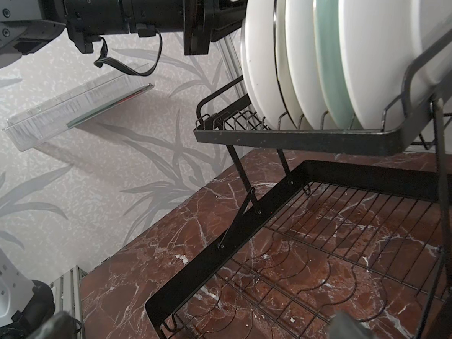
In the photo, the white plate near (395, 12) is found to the right of the gripper.
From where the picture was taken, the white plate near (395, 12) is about 161 mm away.
